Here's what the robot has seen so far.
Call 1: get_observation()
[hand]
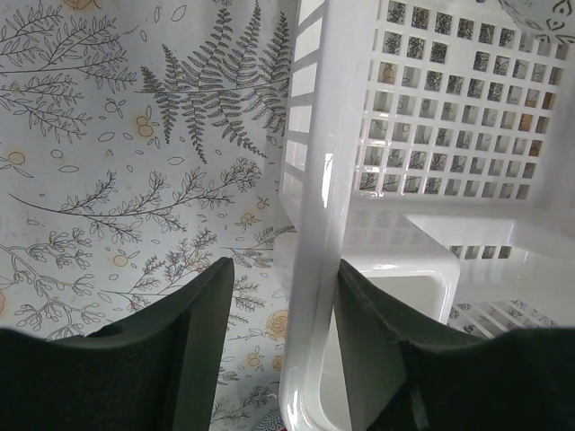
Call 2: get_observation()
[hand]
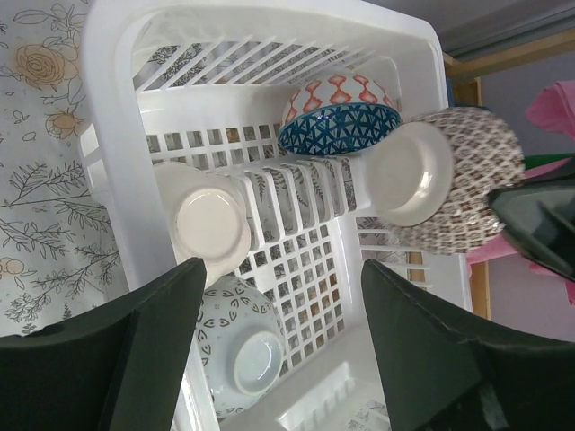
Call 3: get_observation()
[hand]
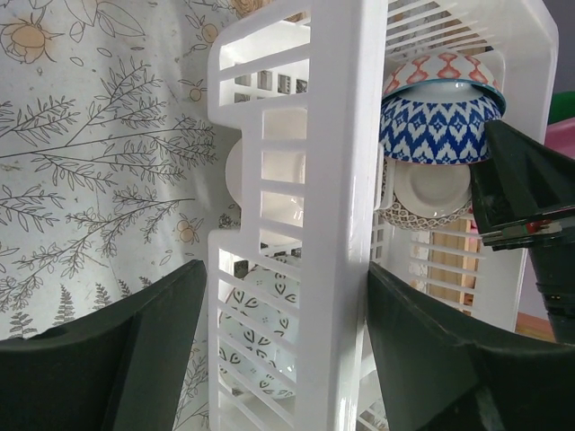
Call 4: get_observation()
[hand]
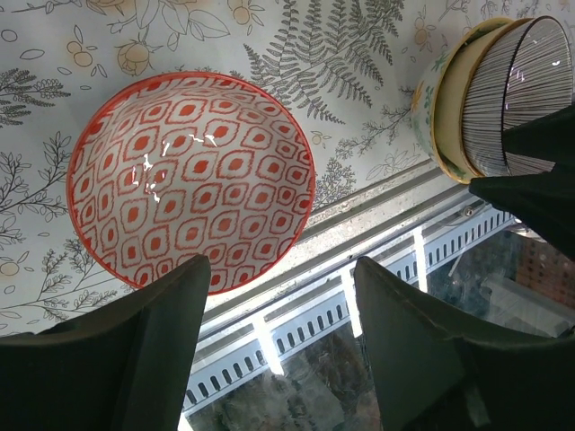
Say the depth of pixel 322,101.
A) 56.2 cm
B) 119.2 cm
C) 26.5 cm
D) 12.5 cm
C)

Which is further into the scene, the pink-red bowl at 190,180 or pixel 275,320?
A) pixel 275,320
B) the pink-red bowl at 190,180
A)

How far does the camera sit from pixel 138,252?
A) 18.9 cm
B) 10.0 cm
A)

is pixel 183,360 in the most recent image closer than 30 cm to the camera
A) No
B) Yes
B)

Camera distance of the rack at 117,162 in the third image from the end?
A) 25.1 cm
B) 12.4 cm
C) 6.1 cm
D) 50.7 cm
B)

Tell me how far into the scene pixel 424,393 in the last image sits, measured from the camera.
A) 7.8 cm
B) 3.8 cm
A)

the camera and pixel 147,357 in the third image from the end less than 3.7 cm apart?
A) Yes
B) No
B)

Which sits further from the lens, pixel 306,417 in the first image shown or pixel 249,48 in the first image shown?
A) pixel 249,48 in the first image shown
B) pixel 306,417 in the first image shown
A)

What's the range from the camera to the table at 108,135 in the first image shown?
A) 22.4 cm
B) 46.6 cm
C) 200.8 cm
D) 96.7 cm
A)

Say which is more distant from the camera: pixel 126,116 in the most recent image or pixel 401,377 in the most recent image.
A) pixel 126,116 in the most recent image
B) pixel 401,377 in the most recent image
A)

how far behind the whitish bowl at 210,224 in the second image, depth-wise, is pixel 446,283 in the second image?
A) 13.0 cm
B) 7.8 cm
A)

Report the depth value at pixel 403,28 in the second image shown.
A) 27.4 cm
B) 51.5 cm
A)

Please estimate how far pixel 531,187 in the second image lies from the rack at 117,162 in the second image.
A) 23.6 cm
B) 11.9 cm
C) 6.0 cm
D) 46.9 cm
A)

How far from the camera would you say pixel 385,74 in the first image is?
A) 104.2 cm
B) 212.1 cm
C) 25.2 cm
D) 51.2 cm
C)

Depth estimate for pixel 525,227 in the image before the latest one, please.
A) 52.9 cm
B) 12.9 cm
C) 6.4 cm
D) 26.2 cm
D)

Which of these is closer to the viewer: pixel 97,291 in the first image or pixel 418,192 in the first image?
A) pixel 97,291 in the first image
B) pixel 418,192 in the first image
A)

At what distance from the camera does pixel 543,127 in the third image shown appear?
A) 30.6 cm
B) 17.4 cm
A)

